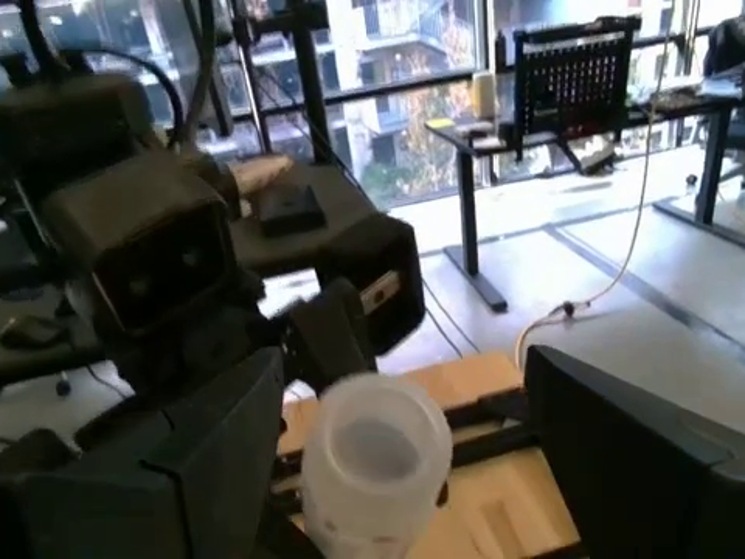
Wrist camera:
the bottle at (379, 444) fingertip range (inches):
1.0
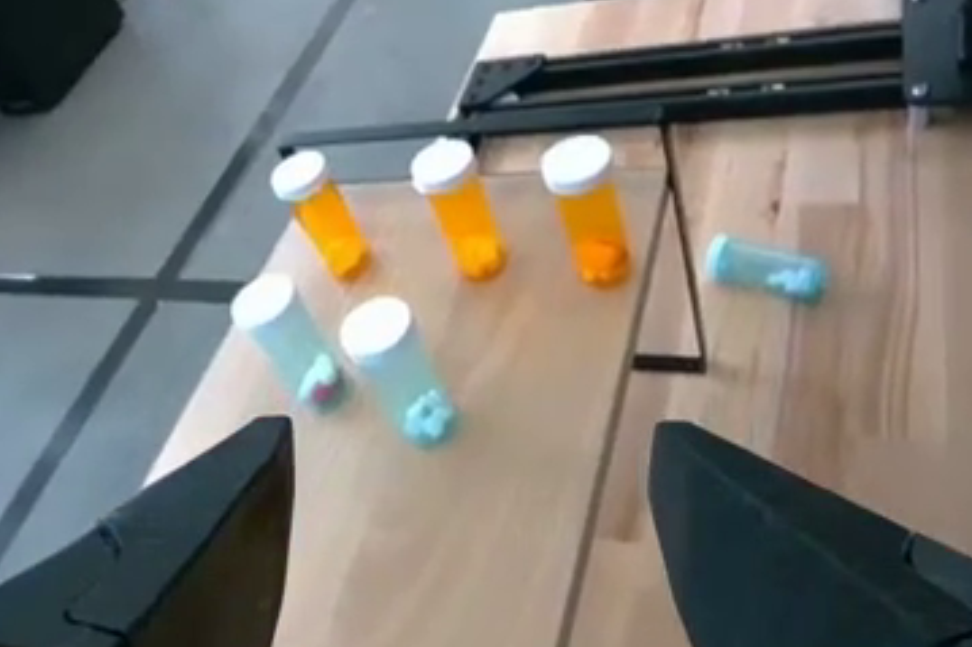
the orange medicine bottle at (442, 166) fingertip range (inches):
10.1
